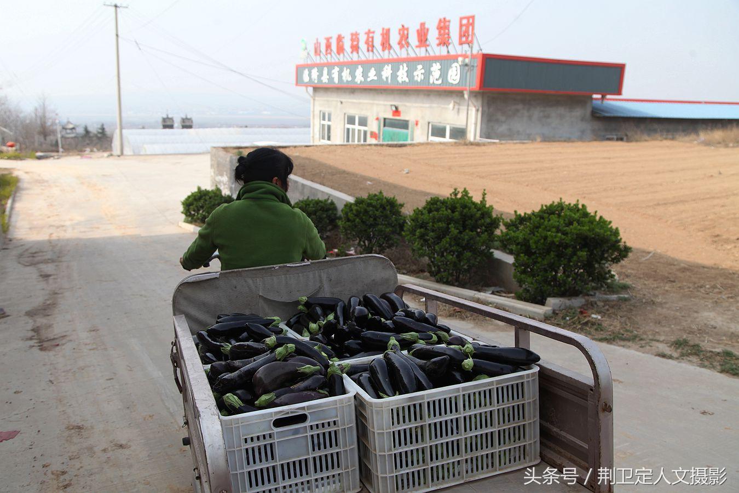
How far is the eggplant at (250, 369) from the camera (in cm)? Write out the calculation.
Endpoints: (214, 388), (295, 349)
True span ≈ 37.0 cm
Span in pixels = √((295 - 214)² + (388 - 349)²) = 90 px
Focal length ≈ 610 px
Depth = focal length × true span / span in pixels = 610 × 37.0 / 90 = 250.8 cm
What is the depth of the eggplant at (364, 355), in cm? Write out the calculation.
Endpoints: (339, 358), (383, 351)
True span ≈ 21.7 cm
Span in pixels = √((383 - 339)² + (358 - 351)²) = 45 px
Depth = focal length × true span / span in pixels = 610 × 21.7 / 45 = 294.2 cm
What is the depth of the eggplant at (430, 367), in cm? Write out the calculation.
Endpoints: (406, 357), (449, 358)
True span ≈ 17.7 cm
Span in pixels = √((449 - 406)² + (358 - 357)²) = 43 px
Depth = focal length × true span / span in pixels = 610 × 17.7 / 43 = 251.1 cm
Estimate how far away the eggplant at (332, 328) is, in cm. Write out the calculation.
Endpoints: (321, 332), (345, 332)
True span ≈ 12.1 cm
Span in pixels = 345 - 321 = 24 px
Depth = focal length × true span / span in pixels = 610 × 12.1 / 24 = 307.5 cm
